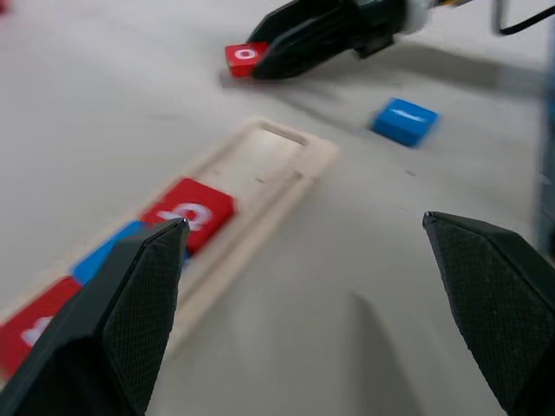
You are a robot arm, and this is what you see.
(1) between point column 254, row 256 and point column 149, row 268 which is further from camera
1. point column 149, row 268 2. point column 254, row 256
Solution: 2. point column 254, row 256
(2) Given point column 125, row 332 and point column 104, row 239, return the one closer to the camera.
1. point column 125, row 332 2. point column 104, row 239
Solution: 1. point column 125, row 332
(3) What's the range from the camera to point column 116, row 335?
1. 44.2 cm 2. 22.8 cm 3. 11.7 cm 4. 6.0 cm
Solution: 4. 6.0 cm
